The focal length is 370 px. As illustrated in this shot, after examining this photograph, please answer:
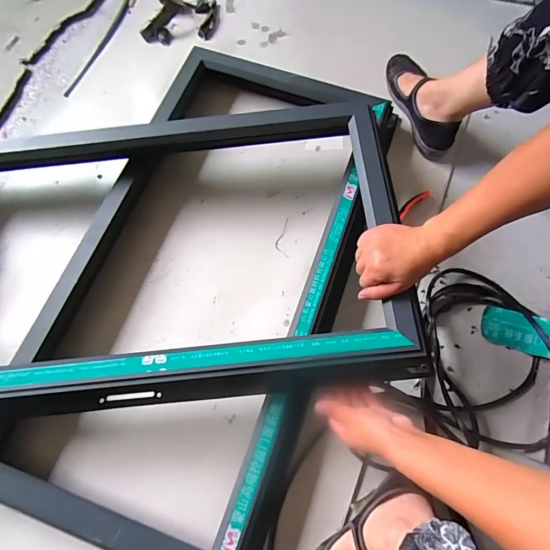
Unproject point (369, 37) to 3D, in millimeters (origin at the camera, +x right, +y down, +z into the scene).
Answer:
(230, -583, 891)

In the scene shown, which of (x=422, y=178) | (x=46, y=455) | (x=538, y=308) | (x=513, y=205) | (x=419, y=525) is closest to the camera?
(x=513, y=205)

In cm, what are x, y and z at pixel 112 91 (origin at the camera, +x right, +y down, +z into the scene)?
(-36.7, -41.6, 83.6)

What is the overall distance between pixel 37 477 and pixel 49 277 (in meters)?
0.358

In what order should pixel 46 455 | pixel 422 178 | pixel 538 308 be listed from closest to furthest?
pixel 46 455
pixel 538 308
pixel 422 178

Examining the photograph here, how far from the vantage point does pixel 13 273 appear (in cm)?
73.7

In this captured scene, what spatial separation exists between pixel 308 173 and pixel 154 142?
30.9 centimetres

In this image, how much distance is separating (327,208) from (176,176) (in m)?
0.307

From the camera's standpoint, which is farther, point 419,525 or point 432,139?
point 432,139

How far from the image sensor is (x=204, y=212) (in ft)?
2.392

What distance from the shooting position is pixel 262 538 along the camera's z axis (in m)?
0.553

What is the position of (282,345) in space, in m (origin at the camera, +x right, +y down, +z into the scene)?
(0.010, 0.093, 0.492)

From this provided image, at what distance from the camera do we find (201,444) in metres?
0.600

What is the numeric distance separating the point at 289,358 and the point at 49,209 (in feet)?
1.978

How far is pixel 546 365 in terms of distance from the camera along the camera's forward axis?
61.7 cm

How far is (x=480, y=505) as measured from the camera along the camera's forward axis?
0.324 m

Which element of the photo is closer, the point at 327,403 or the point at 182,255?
the point at 327,403

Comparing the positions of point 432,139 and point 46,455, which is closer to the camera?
point 46,455

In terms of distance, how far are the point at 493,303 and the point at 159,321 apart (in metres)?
0.603

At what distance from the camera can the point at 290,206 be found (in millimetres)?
729

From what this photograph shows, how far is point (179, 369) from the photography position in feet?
1.609

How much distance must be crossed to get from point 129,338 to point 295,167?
1.524ft

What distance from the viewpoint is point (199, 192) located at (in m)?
0.752
